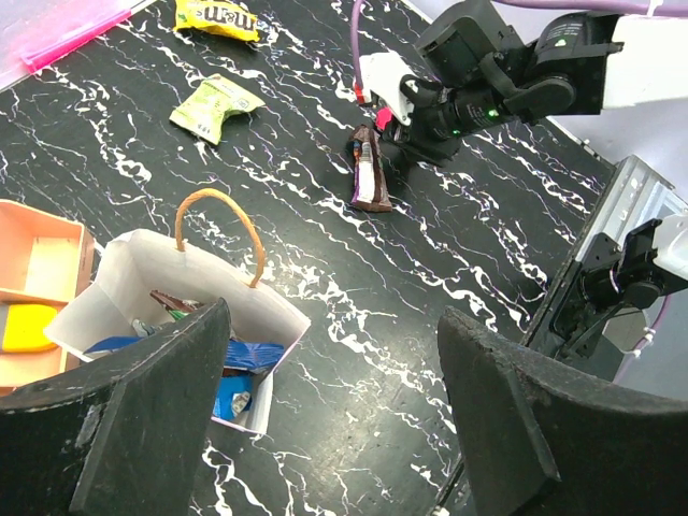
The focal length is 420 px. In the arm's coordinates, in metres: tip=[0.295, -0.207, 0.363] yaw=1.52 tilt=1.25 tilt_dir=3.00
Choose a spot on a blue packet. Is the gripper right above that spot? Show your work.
Blue packet: at (252, 357)
Going straight down, the gripper lands at: (270, 369)
Gap right in the picture: about -0.014 m
Gap up in the picture: about 0.007 m
Picture right, in the arm's axes = (cos(yaw), sin(yaw)) = (cos(1.52), sin(1.52)) = (0.051, 0.999)
Picture up, in the arm's axes = (-sin(yaw), cos(yaw)) = (-0.999, 0.051)
Move = gap right * picture right + gap up * picture up = -0.014 * (0.051, 0.999) + 0.007 * (-0.999, 0.051) = (-0.008, -0.014) m
New position = tip + move = (0.295, -0.207) + (-0.008, -0.014) = (0.287, -0.221) m
Length of the move = sqrt((-0.008)^2 + (-0.014)^2) = 0.016 m
Lined up (within 0.02 m)? 0.016 < 0.02, so yes
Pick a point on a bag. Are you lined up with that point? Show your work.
Bag: at (142, 262)
Going straight down, the gripper lands at: (270, 369)
Gap right in the picture: about -0.100 m
Gap up in the picture: about 0.075 m
Picture right, in the arm's axes = (cos(yaw), sin(yaw)) = (cos(1.52), sin(1.52)) = (0.051, 0.999)
Picture up, in the arm's axes = (-sin(yaw), cos(yaw)) = (-0.999, 0.051)
Move = gap right * picture right + gap up * picture up = -0.100 * (0.051, 0.999) + 0.075 * (-0.999, 0.051) = (-0.080, -0.096) m
New position = tip + move = (0.295, -0.207) + (-0.080, -0.096) = (0.215, -0.303) m
Length of the move = sqrt((-0.080)^2 + (-0.096)^2) = 0.125 m
Lined up (within 0.02 m)? 0.125 >= 0.02, so no
